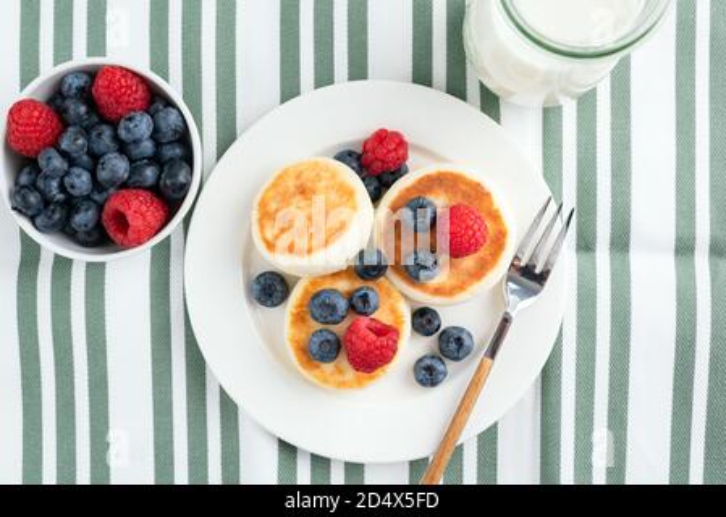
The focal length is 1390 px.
Give the depth of the cottage cheese pancake at (450, 269) relative to the camera.
775 millimetres
How far apart, point to point, are the cottage cheese pancake at (450, 269) and the wooden fork handle at (466, 406)?
78 millimetres
Estimate the distance between the camera and the raspberry at (133, 217).
740 millimetres
Distance from the white plate at (261, 330) to the raspberry at (133, 217)?
109 millimetres
What is the distance between the camera and the white plate at (261, 330)?
801 millimetres
How far off is the point at (243, 186) from the point at (113, 39)?
119 millimetres
